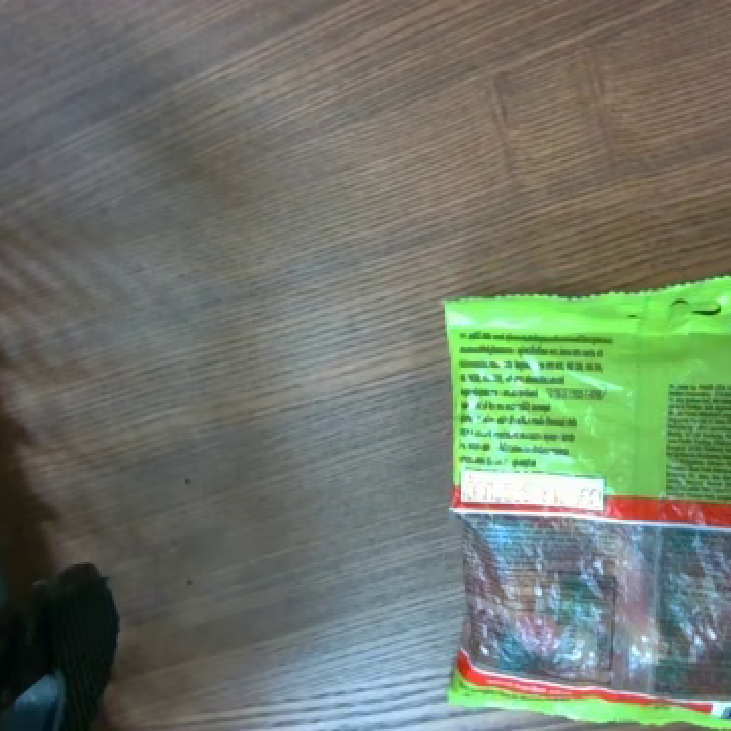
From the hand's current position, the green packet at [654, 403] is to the right.
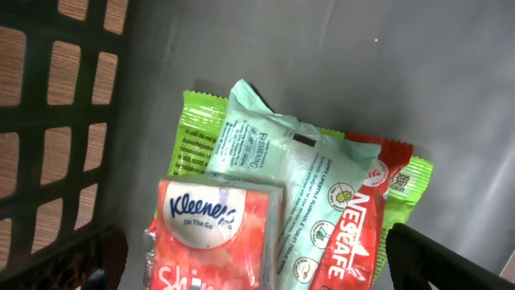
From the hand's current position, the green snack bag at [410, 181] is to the right.
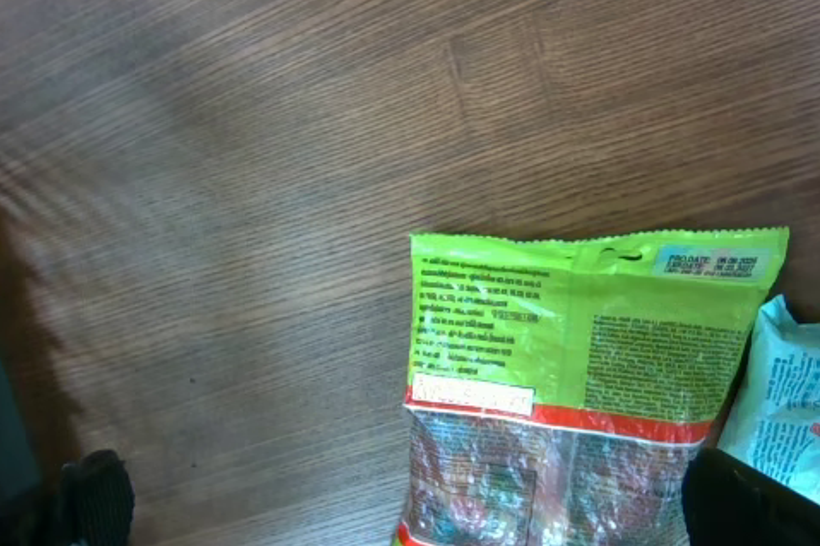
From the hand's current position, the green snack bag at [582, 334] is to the right.
